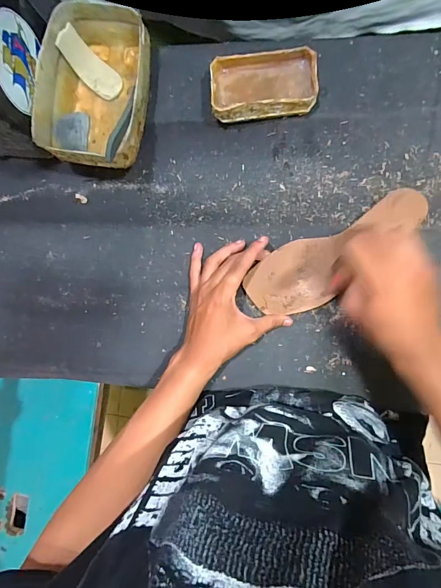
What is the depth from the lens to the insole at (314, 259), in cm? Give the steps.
Edge pixels: (249, 299), (427, 209)
Real span across the line of sight ≈ 24.9 cm
Span in the image = √((427 - 249)² + (299 - 209)²) = 199 px
Focal length ≈ 370 px
Depth = focal length · real span / span in the image = 370 · 24.9 / 199 = 46.3 cm
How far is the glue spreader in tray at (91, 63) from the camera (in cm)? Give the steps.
Edge pixels: (58, 33), (117, 96)
Real span across the line of sight ≈ 11.3 cm
Span in the image = √((117 - 58)² + (96 - 33)²) = 86 px
Depth = focal length · real span / span in the image = 370 · 11.3 / 86 = 48.6 cm
